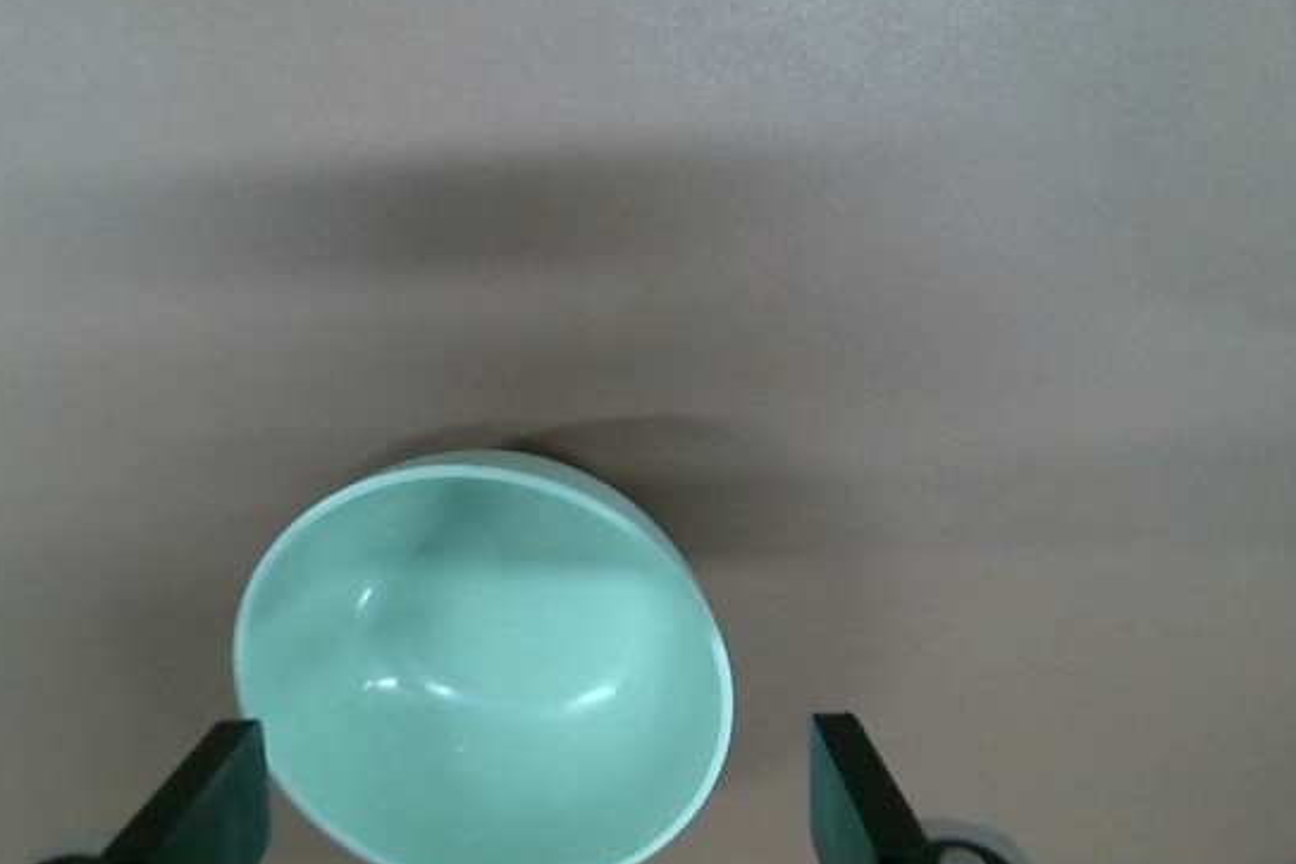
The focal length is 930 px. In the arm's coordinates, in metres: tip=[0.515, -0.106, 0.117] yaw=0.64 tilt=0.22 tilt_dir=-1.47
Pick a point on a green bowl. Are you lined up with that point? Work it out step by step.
Green bowl: pixel (483, 664)
Spot straight below the gripper: (607, 469)
Gap right in the picture ≈ -0.040 m
Gap up in the picture ≈ -0.066 m
Picture right, in the arm's axes = (cos(yaw), sin(yaw)) = (cos(0.64), sin(0.64)) = (0.802, 0.597)
Picture up, in the arm's axes = (-sin(yaw), cos(yaw)) = (-0.597, 0.802)
Move = gap right × picture right + gap up × picture up = -0.040 × (0.802, 0.597) + (-0.066) × (-0.597, 0.802) = (0.007, -0.077) m
New position = tip + move = (0.515, -0.106) + (0.007, -0.077) = (0.522, -0.183) m
Distance to move = √(0.007² + (-0.077)²) = 0.077 m
Lined up (within 0.02 m)? 0.077 ≥ 0.02, so no
